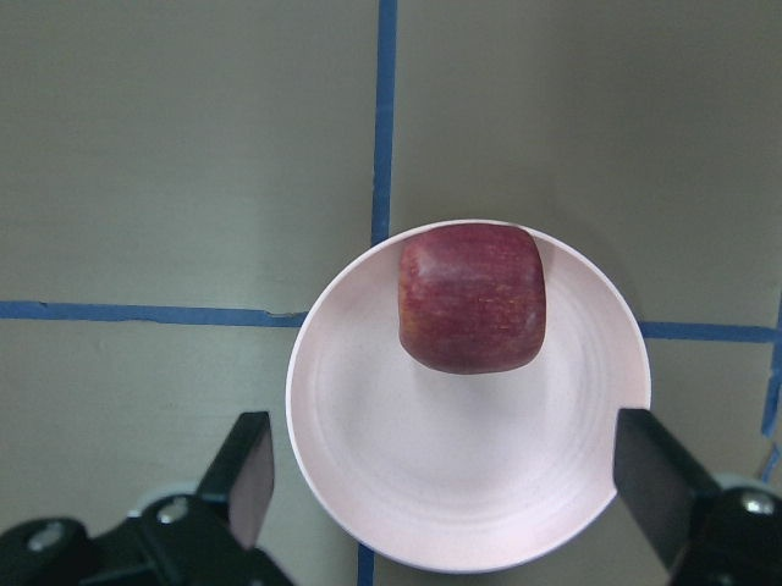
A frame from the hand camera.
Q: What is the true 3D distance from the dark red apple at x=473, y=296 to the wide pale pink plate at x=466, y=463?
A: 13.5 cm
